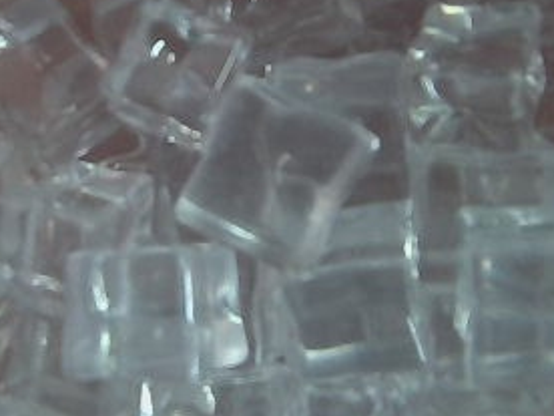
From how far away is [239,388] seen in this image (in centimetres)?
16.8

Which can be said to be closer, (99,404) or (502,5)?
(502,5)

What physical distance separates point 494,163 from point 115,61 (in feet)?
0.208

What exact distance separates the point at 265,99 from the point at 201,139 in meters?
0.012

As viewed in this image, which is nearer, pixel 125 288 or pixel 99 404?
pixel 125 288

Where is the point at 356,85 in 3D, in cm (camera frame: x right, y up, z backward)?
(1.3, 2.0, -15.3)

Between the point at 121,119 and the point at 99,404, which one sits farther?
the point at 99,404

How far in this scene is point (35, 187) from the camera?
15.8 cm

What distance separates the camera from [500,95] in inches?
6.03

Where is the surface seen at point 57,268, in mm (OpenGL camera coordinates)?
(-37, -10, -156)

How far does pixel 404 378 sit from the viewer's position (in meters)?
0.168

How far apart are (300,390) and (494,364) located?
3.4 centimetres

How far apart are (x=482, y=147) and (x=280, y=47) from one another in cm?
3.7

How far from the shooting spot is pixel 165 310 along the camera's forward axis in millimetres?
145

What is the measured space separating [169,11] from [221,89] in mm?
16

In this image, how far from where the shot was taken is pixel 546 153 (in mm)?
158

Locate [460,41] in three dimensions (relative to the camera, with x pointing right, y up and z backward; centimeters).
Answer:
(2.9, 2.7, -15.1)

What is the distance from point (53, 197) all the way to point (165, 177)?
0.85 inches

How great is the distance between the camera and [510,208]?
0.519 feet

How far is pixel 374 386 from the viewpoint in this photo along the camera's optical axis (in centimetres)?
16.9

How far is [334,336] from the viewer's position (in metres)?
0.162
